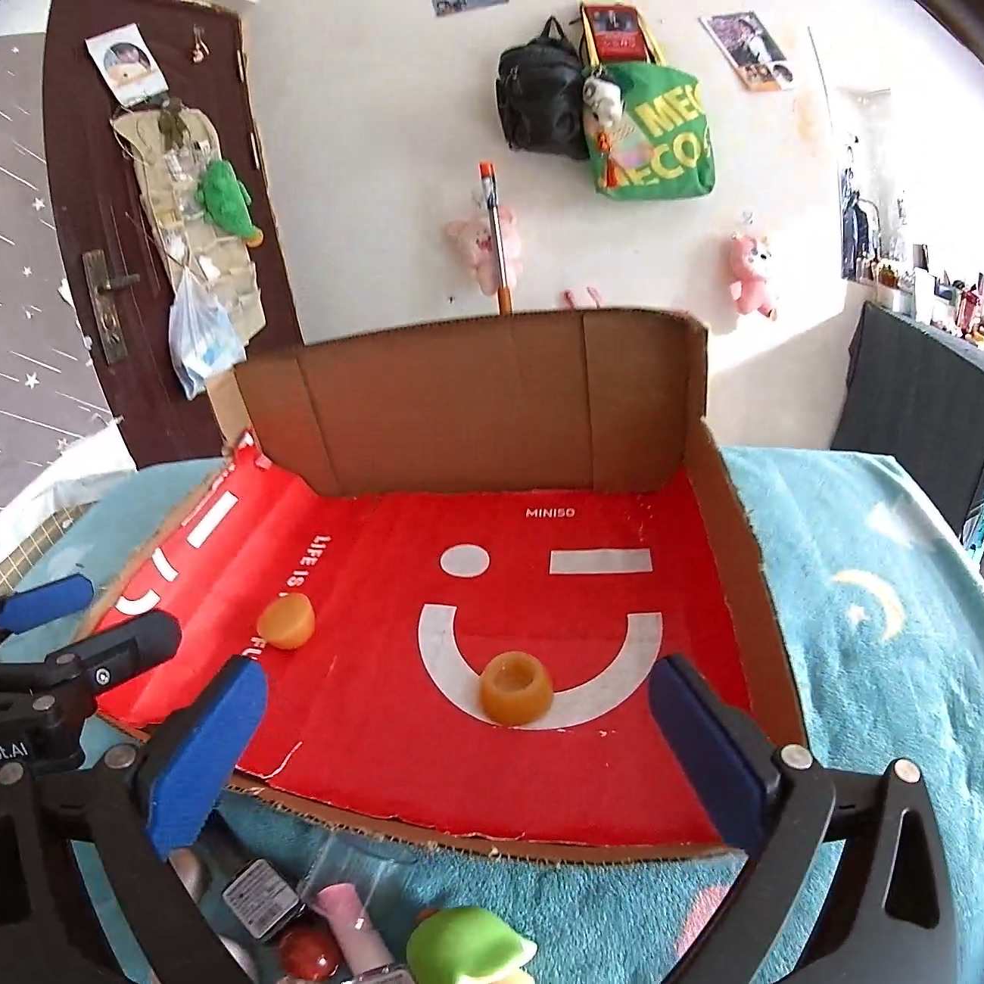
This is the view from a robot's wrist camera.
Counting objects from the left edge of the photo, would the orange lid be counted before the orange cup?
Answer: yes
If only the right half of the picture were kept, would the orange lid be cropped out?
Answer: yes
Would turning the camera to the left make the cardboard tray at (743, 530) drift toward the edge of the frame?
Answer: yes
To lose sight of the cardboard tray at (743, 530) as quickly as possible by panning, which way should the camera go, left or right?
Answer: left
